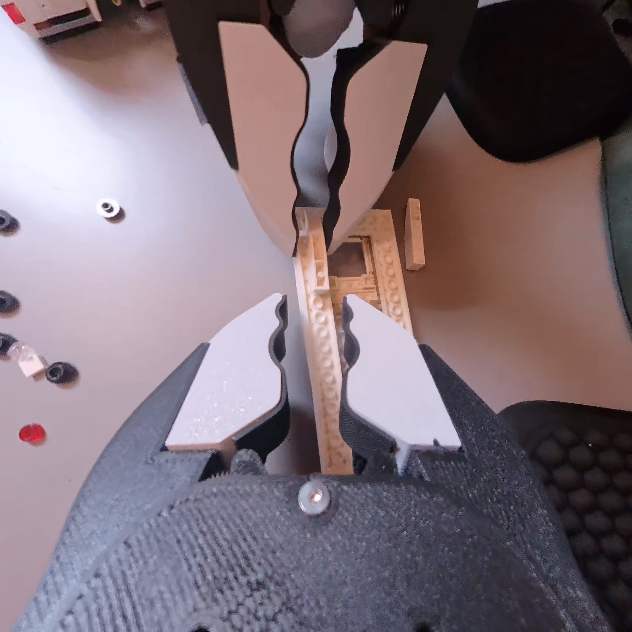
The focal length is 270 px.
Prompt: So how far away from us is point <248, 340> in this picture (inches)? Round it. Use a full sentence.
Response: Seen from the camera, point <248, 340> lies at a depth of 4 inches.

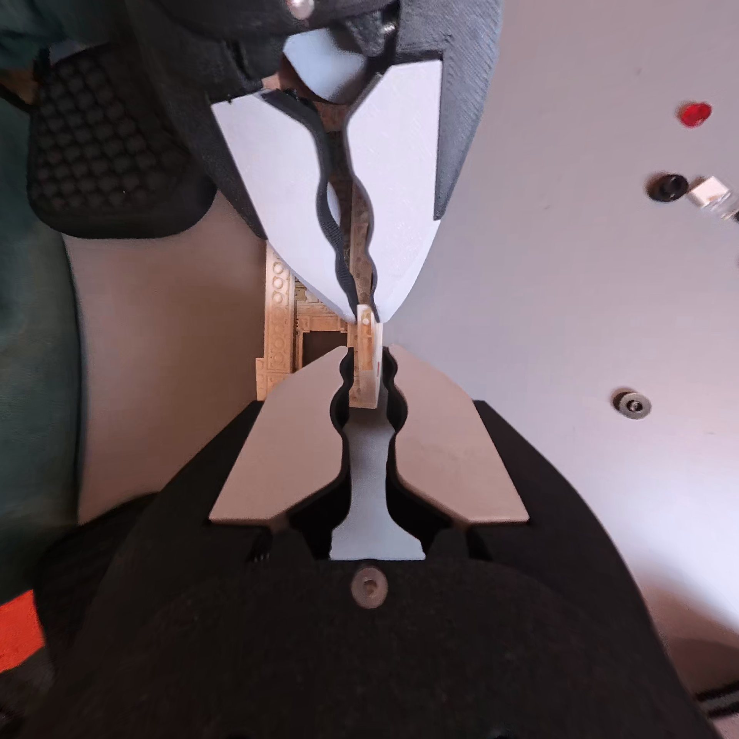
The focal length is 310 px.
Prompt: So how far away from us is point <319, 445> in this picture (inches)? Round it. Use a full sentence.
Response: Seen from the camera, point <319, 445> lies at a depth of 3 inches.

